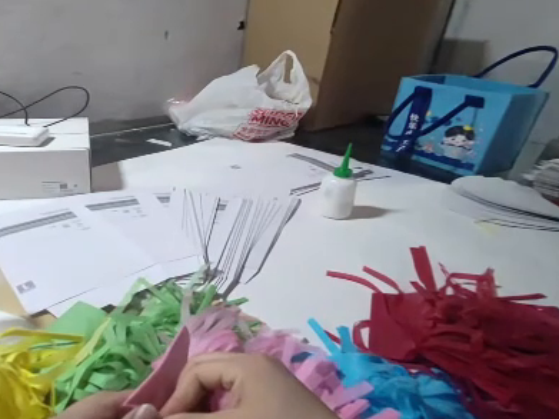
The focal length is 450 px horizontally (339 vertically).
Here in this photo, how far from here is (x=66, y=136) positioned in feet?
2.443

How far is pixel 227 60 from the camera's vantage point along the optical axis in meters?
1.307

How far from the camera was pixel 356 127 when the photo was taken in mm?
1611

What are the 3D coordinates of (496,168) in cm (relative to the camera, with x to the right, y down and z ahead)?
(47.8, -13.7, 117.2)

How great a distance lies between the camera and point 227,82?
1.118 metres

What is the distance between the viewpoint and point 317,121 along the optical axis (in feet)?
4.594

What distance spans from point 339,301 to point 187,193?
1.178 ft

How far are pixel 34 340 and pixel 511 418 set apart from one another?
422mm

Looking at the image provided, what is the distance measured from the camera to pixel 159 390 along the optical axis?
12.66 inches

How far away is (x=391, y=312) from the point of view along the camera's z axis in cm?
59.6

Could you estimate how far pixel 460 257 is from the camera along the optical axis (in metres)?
0.768

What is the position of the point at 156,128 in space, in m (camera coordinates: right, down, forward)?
(-0.341, -0.296, 1.190)

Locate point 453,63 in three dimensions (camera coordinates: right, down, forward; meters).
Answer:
(0.647, -0.754, 1.840)

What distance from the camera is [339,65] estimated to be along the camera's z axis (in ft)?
4.106
